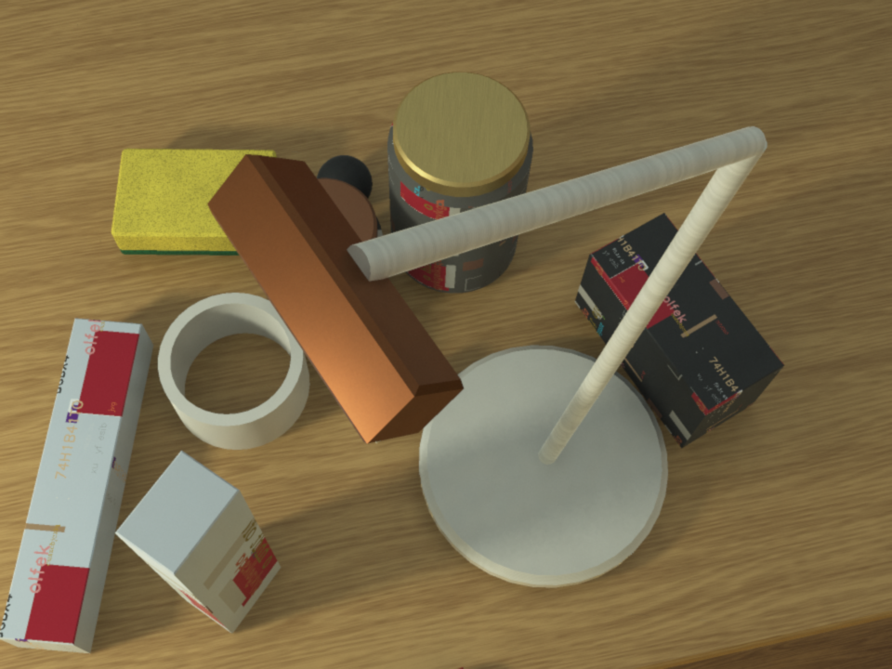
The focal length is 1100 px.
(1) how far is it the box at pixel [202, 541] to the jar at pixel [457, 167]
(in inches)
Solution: 10.3
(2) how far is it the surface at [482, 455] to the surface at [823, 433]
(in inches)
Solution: 9.1
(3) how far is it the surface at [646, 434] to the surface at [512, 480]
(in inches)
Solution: 3.7
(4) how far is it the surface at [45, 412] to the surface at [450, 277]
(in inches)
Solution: 11.1
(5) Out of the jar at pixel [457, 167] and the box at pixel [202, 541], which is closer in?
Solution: box
